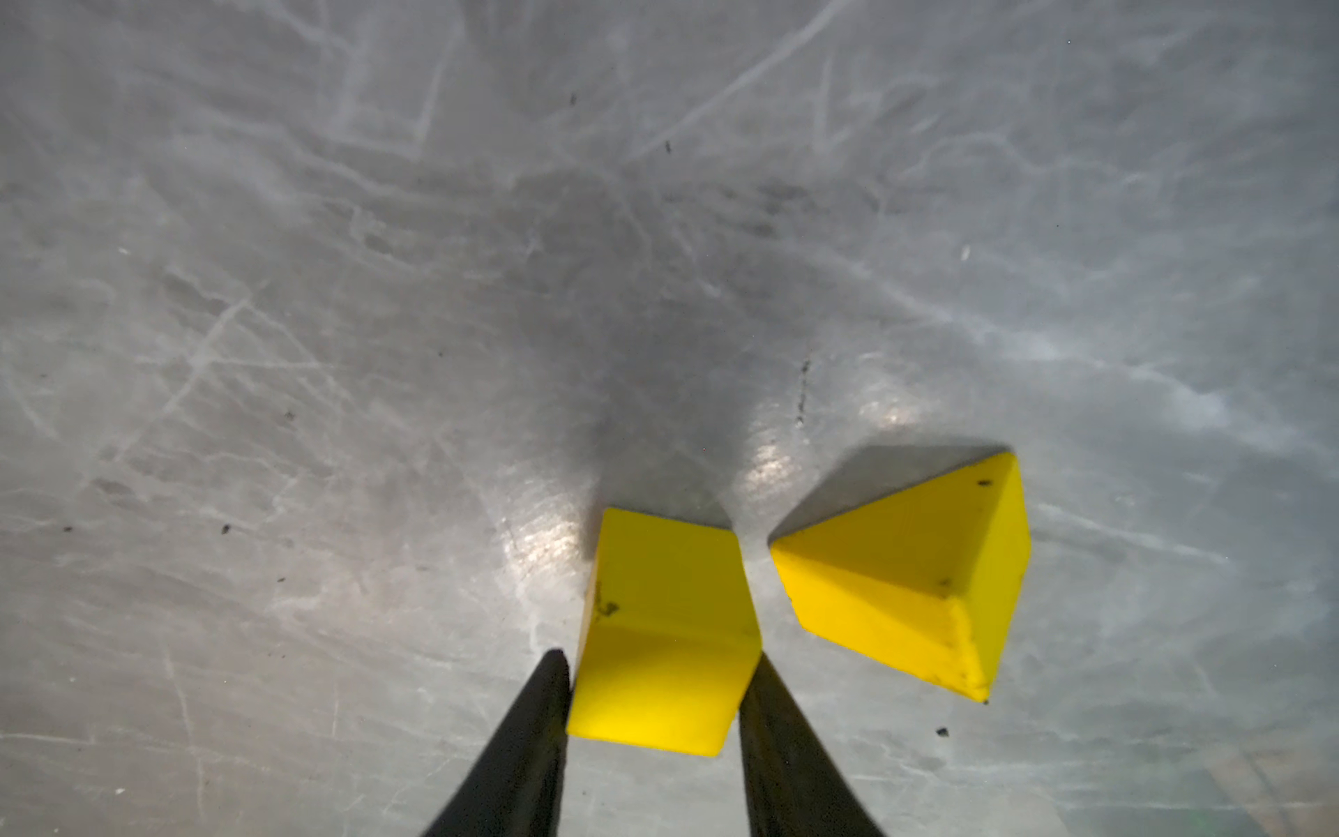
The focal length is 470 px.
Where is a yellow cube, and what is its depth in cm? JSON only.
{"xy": [671, 640], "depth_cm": 7.9}
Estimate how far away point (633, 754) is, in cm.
13.8
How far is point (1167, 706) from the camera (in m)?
0.131
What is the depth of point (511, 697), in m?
0.128
